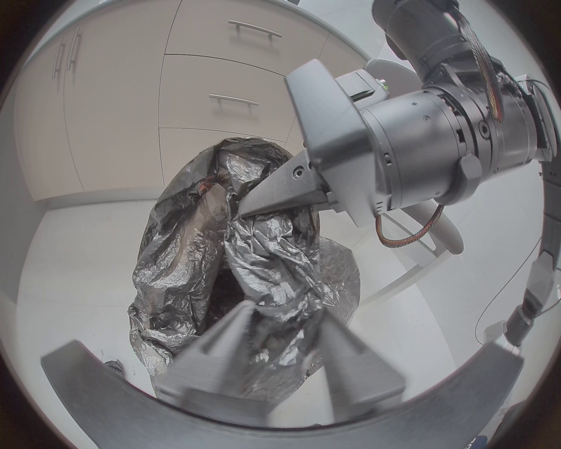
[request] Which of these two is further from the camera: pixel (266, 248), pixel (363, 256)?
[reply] pixel (363, 256)
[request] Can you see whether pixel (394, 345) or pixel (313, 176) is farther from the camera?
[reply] pixel (394, 345)
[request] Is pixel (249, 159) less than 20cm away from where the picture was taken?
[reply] Yes.
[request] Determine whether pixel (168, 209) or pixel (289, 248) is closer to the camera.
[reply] pixel (289, 248)
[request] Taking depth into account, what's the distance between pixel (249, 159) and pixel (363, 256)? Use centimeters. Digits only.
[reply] 81.7
